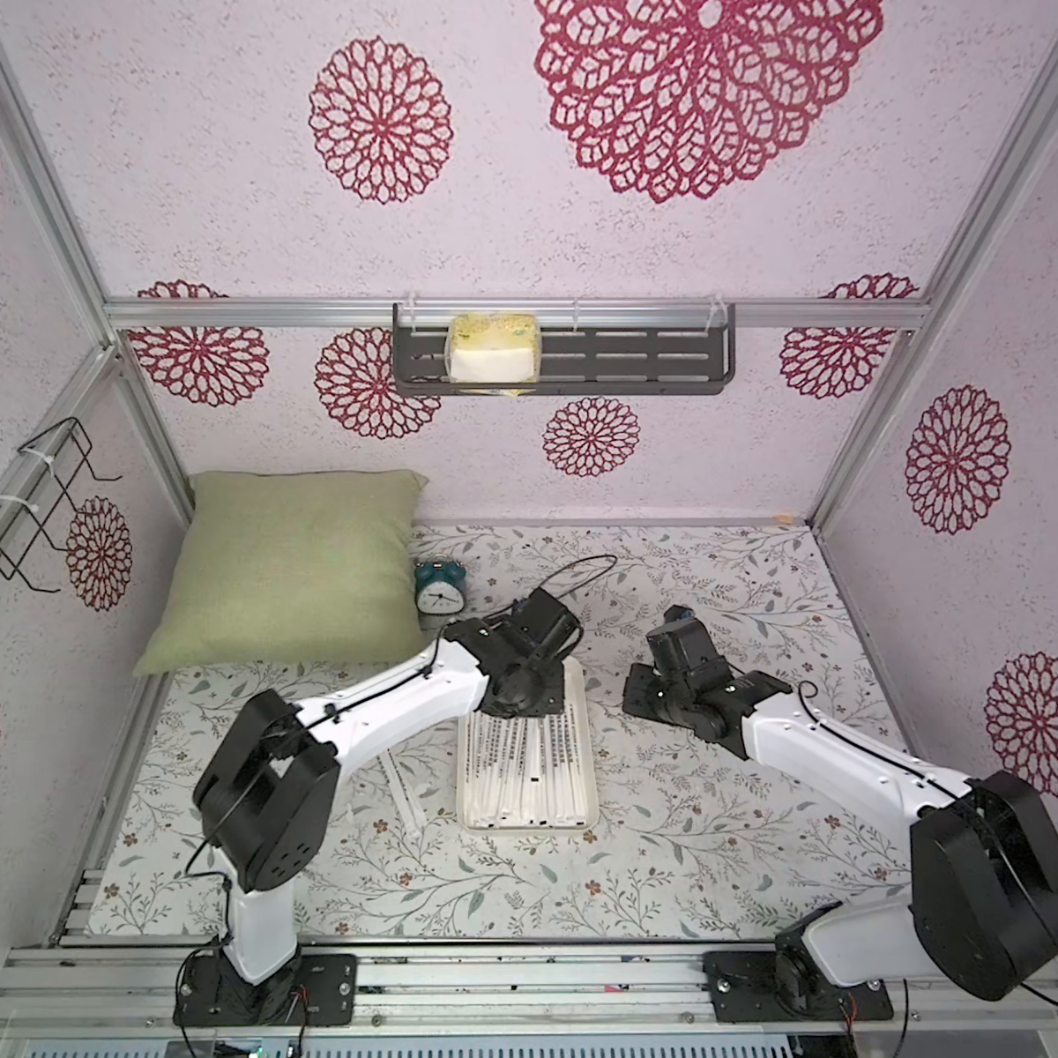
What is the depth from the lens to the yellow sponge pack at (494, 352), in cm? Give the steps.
Real span ≈ 11.4 cm
Edges: (494, 310), (494, 394)
Span in the image = 394 − 310 = 84 px
Focal length ≈ 660 px
Distance from the camera = focal length × real span / span in the image = 660 × 11.4 / 84 = 89.6 cm
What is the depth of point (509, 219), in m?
0.871
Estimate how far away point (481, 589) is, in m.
1.151
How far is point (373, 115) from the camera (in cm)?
77.8
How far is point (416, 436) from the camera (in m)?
1.147
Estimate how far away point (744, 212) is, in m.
0.870
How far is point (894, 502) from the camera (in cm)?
107.5
